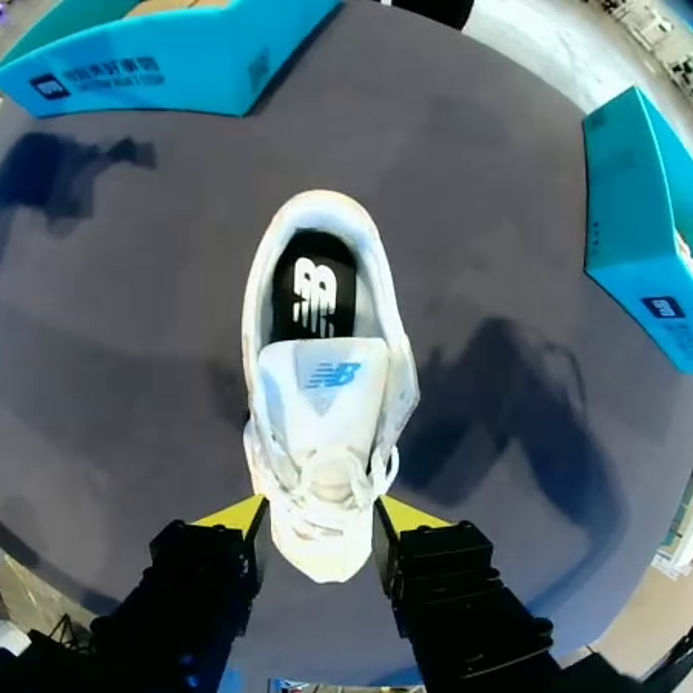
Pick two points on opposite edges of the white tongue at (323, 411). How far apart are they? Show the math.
Real size ≈ 8.2 cm
Opposite edges: (323, 339), (323, 485)
Size in the image = 485 - 339 = 146 px
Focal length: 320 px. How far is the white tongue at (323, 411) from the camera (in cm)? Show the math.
Distance = focal length × real size / size in the image = 320 × 8.2 / 146 = 18.0 cm
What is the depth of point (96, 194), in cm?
23.2
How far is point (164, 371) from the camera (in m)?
0.258
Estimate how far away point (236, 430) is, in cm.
26.7
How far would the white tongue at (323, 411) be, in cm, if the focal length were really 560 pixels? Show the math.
Distance = focal length × real size / size in the image = 560 × 8.2 / 146 = 31.5 cm
